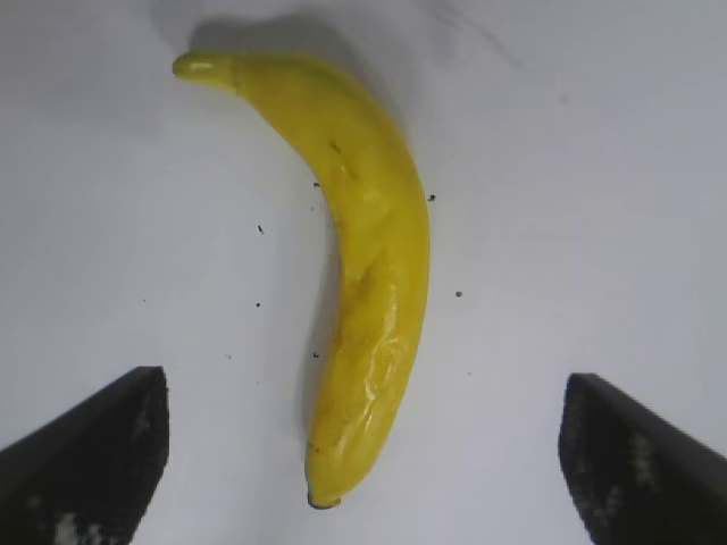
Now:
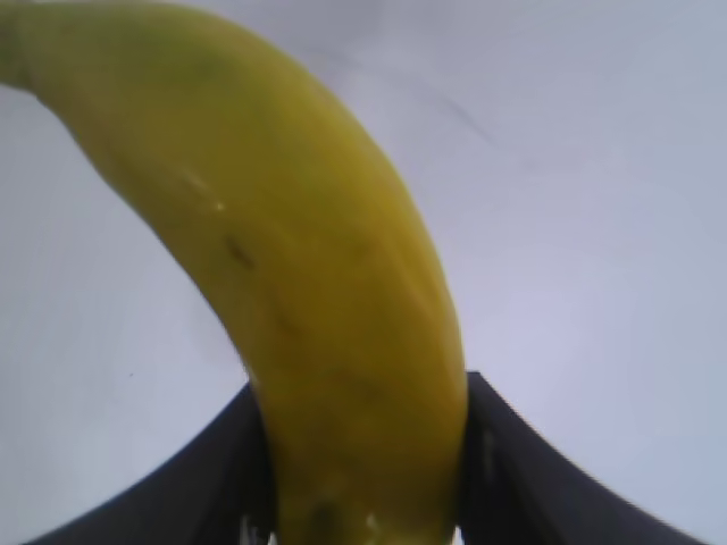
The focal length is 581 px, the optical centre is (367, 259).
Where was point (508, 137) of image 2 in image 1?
[536, 60]
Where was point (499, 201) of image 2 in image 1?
[523, 129]
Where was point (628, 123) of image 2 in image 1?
[660, 53]
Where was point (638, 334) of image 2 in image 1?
[657, 280]
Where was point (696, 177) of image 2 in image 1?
[725, 116]
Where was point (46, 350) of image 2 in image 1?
[34, 263]
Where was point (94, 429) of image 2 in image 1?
[82, 353]
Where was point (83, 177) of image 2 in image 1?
[86, 74]
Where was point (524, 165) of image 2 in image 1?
[551, 91]
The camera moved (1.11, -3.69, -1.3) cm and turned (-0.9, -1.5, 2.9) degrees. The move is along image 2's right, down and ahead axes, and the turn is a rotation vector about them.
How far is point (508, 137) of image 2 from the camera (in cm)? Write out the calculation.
Same point in image 1: (536, 60)
Lens distortion: small
Corrected for the turn = (536, 60) rotated by (0.9, 1.5, -2.9) degrees = (543, 39)
Disparity in y = 39 - 137 = -98 px
Pixels from centre = 39 - 259 = -220 px
Depth = (focal length * move down - pixels from centre * move ahead) / disparity = (581 * (-3.69) - (-220) * (-1.3)) / (-98) = (-2143.89 - 286) / (-98) = -2429.89 / (-98) = 24.8 cm
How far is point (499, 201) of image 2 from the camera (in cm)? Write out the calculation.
Same point in image 1: (523, 129)
Lens distortion: small
Corrected for the turn = (523, 129) rotated by (0.9, 1.5, -2.9) degrees = (533, 110)
Disparity in y = 110 - 201 = -91 px
Pixels from centre = 110 - 259 = -149 px
Depth = (focal length * move down - pixels from centre * move ahead) / disparity = (581 * (-3.69) - (-149) * (-1.3)) / (-91) = (-2143.89 - 193.7) / (-91) = -2337.59 / (-91) = 25.7 cm
